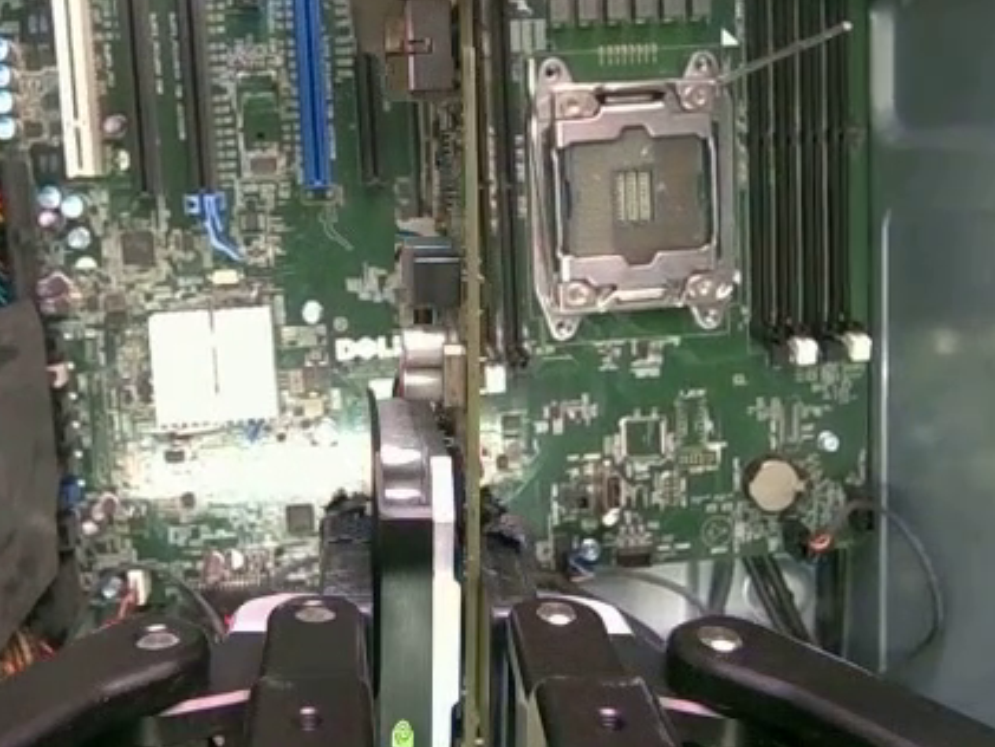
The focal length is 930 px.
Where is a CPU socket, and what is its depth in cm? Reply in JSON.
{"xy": [629, 157], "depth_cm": 34.0}
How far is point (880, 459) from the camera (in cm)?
35.3
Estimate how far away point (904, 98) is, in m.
0.331
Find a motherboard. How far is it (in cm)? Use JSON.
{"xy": [230, 176], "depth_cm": 33.7}
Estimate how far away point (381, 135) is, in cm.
33.6
